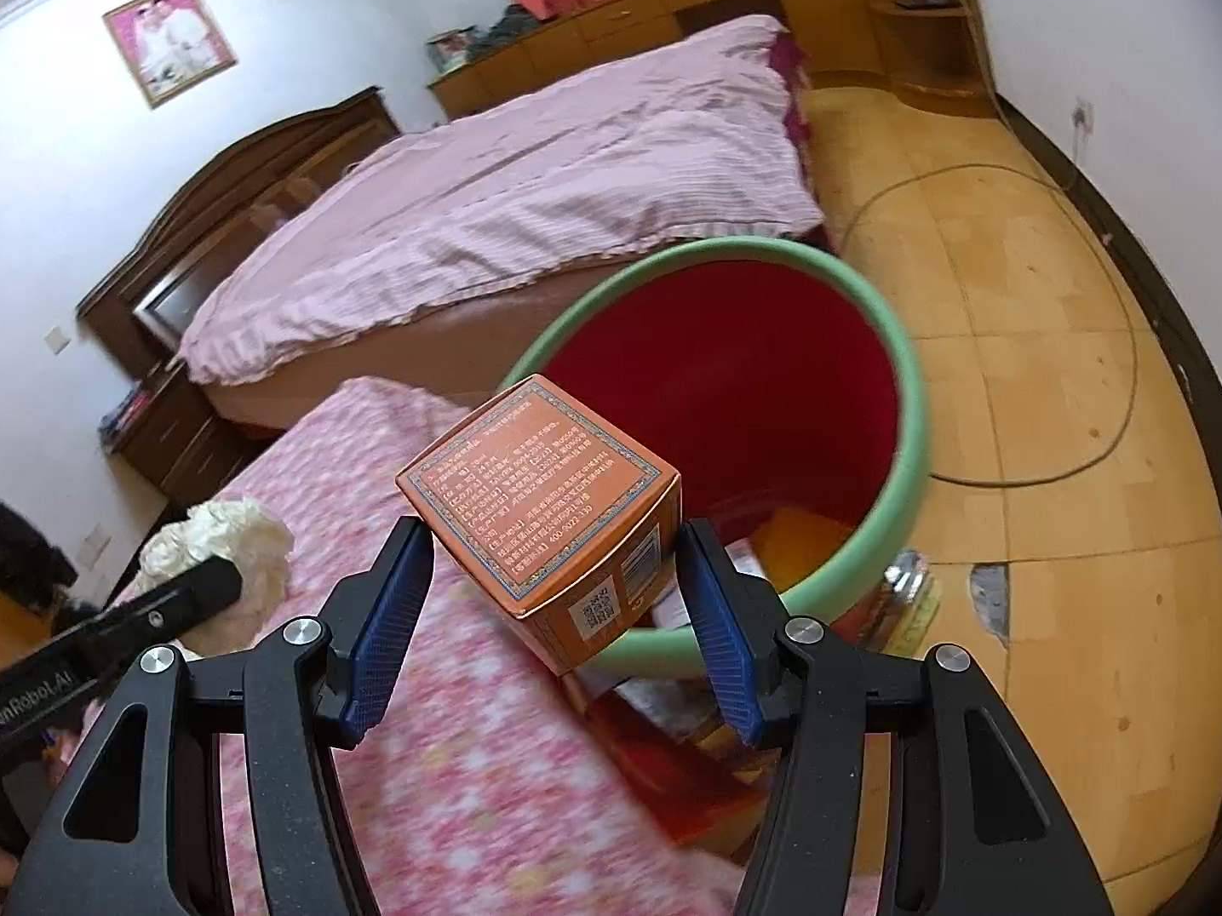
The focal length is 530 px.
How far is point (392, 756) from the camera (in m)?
0.184
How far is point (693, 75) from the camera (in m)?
1.011
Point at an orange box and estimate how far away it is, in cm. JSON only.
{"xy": [546, 491], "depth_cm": 10.5}
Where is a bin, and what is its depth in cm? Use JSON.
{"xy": [903, 406], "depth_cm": 18.5}
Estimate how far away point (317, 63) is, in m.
2.342
